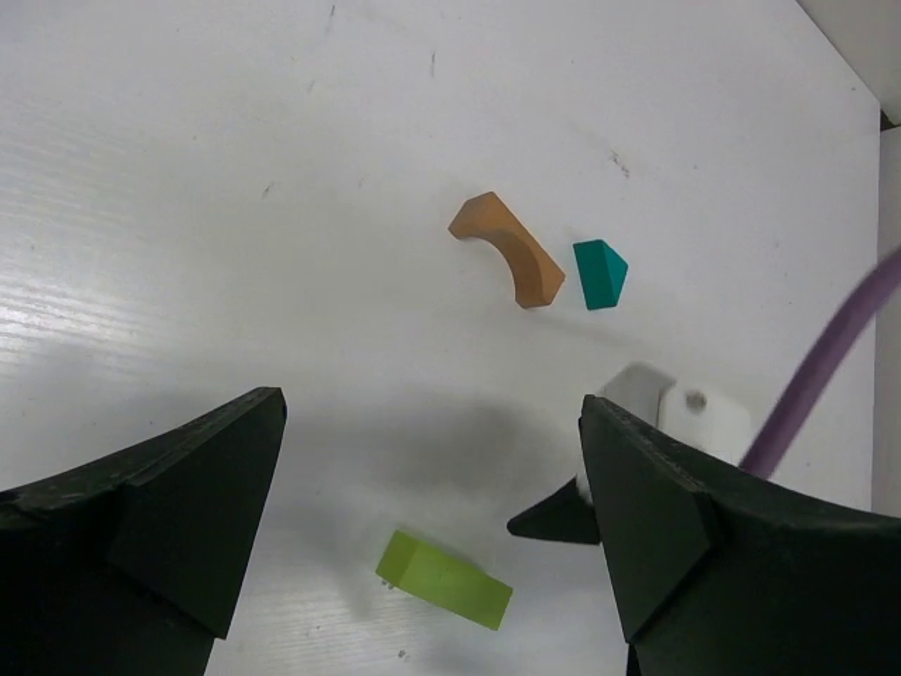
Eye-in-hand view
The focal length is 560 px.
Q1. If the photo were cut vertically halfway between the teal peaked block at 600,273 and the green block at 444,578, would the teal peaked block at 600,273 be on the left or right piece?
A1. right

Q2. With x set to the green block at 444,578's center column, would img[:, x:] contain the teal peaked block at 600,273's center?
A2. yes

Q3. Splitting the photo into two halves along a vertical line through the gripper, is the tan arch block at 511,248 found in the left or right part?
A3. right

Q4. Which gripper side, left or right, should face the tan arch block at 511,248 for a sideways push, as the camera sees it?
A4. right

